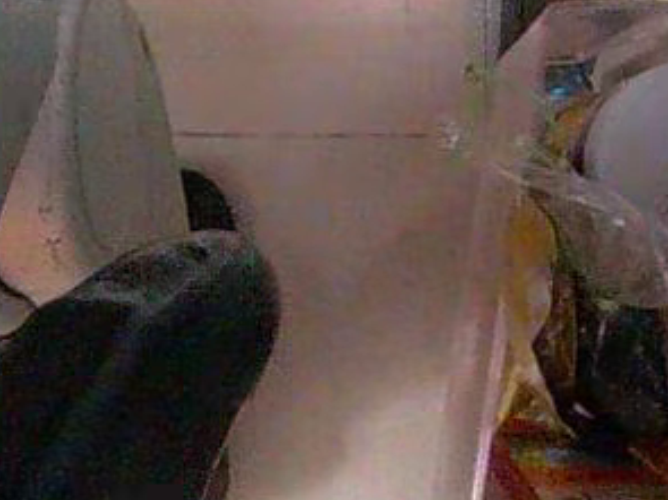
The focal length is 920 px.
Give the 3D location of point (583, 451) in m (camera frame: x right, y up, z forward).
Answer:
(0.083, -0.068, 0.303)

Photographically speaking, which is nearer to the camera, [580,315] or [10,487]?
[10,487]

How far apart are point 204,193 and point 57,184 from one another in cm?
35.3

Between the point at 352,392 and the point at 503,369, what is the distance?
24.4 centimetres

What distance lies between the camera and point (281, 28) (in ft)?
1.731

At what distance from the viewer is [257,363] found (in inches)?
4.19

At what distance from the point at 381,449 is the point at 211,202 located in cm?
17.8

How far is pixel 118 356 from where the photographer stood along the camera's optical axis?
7.3cm

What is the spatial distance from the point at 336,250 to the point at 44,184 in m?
0.365

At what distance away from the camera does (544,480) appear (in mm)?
284

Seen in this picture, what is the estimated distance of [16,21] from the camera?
16.4 cm

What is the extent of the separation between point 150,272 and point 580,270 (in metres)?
0.232

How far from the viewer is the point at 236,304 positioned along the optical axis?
96mm

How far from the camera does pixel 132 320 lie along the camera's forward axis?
0.076 metres

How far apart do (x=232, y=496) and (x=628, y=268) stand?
33.9cm

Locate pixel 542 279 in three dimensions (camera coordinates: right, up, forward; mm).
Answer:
(71, -10, 309)

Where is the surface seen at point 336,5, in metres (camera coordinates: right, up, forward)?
(0.001, 0.141, 0.523)

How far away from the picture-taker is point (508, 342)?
1.046 feet

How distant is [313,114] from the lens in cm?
54.6
